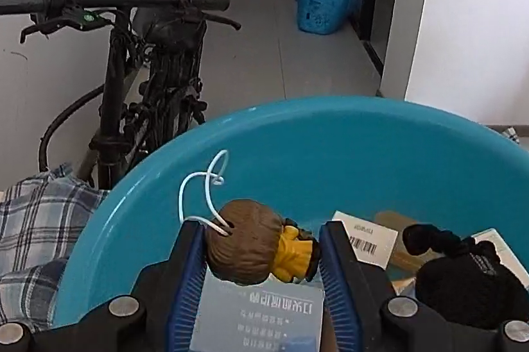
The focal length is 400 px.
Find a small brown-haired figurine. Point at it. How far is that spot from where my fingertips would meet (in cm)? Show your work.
Where the fingertips would meet: at (261, 233), depth ≈ 13.1 cm
Small brown-haired figurine: at (264, 245), depth ≈ 11.3 cm
Forward = object depth − fingertip depth = 11.3 − 13.1 = -1.8 cm
Right of the fingertips ≈ 0.1 cm
Down from the fingertips ≈ -0.1 cm
Total distance = √(forward² + right² + down²) = √((-1.8)² + 0.1² + (-0.1)²) = 1.8 cm
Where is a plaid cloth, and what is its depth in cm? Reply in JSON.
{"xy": [22, 251], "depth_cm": 27.9}
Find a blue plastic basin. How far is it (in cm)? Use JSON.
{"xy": [360, 156], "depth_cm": 31.8}
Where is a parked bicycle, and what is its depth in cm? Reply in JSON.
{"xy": [164, 34], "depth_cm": 96.1}
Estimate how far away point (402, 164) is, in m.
0.313
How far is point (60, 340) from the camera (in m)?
0.069
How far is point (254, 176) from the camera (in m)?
0.300
